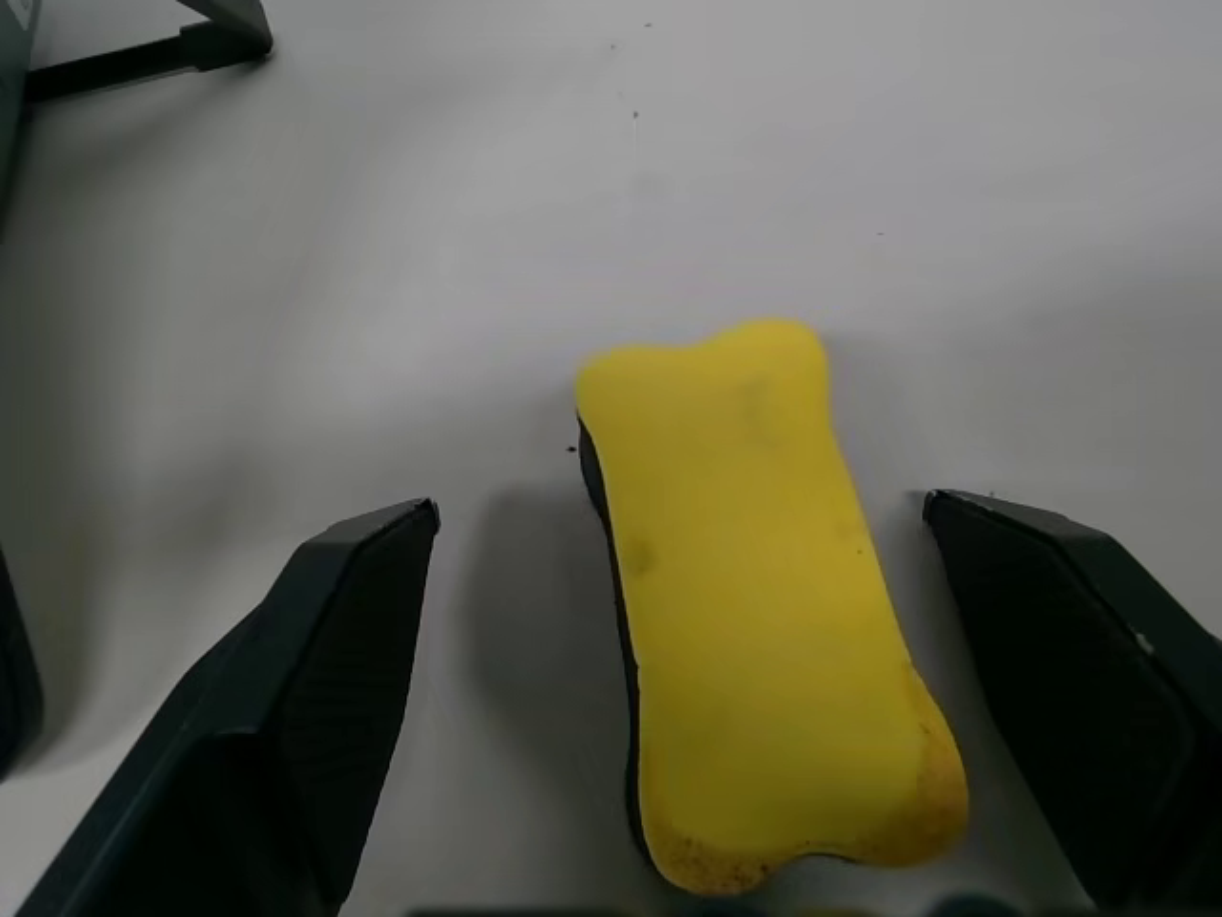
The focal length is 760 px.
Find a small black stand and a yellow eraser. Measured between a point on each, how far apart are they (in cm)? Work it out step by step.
Small black stand: at (235, 37), depth ≈ 17.7 cm
Yellow eraser: at (791, 736), depth ≈ 7.6 cm
Difference in the image plane ≈ 16.6 cm
Depth difference = 17.7 − 7.6 = 10.1 cm
Distance = √(difference in the image plane² + depth difference²) = √(16.6² + 10.1²) = 19.4 cm
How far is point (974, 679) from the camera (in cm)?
9.7
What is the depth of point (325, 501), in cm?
11.7
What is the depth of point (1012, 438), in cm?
11.0
